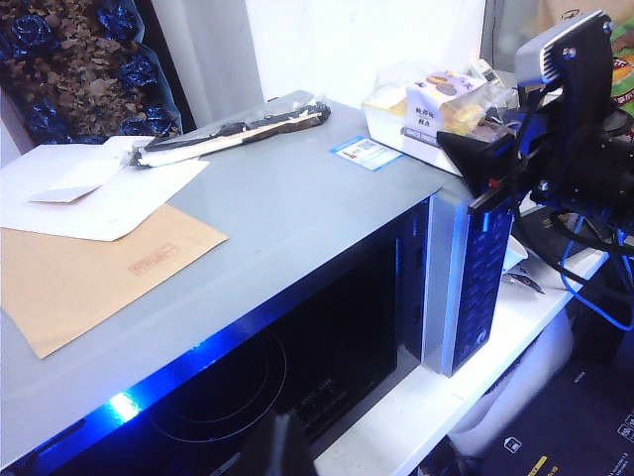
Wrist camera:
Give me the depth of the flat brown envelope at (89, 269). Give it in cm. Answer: 33.1
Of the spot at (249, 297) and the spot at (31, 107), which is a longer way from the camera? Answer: spot at (31, 107)
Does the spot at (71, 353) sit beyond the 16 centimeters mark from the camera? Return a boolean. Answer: true
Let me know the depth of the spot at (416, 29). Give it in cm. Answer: 87.8
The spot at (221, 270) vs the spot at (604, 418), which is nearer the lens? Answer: spot at (221, 270)
